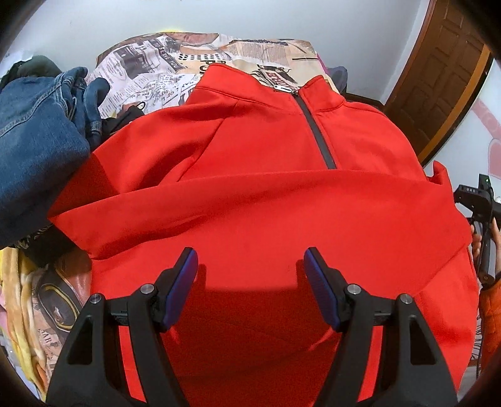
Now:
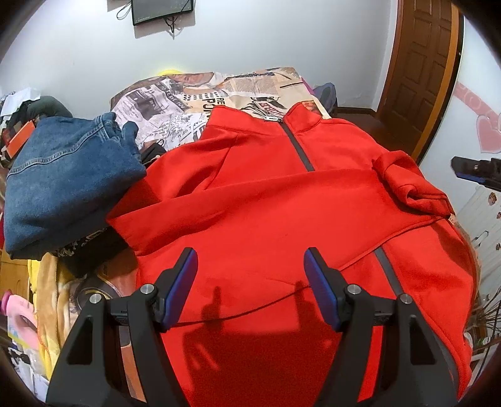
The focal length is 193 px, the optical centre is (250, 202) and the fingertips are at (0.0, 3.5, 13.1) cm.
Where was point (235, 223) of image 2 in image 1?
[223, 232]
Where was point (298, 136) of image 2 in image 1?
[317, 117]
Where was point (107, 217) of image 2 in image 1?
[48, 213]
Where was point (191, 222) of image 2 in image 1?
[157, 227]
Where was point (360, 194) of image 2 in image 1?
[393, 212]
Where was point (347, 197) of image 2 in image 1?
[378, 214]
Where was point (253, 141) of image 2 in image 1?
[257, 114]
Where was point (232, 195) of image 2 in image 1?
[221, 192]
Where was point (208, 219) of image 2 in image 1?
[183, 223]
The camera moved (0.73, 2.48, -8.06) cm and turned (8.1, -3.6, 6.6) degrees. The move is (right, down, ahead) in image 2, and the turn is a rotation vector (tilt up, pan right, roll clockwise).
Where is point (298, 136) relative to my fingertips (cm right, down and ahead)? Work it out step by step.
In image 1: (317, 117)
Lens distortion: too large to triangulate
Depth ≈ 30.4 cm
Right of the camera ≈ 8.0 cm
Down from the camera ≈ -11.0 cm
From the fingertips = (right, down, depth) - fingertips = (8.0, -11.0, 30.4) - (0.0, 3.5, 13.1) = (8.0, -14.5, 17.3) cm
Would the fingertips close on that exact spot? no
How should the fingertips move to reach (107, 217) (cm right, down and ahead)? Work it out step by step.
In image 1: (48, 213)
Lens distortion: too large to triangulate
Depth ≈ 18.1 cm
Right of the camera ≈ -17.0 cm
Down from the camera ≈ 1.7 cm
From the fingertips = (right, down, depth) - fingertips = (-17.0, 1.7, 18.1) - (0.0, 3.5, 13.1) = (-17.0, -1.8, 5.0) cm
Would the fingertips close on that exact spot? no
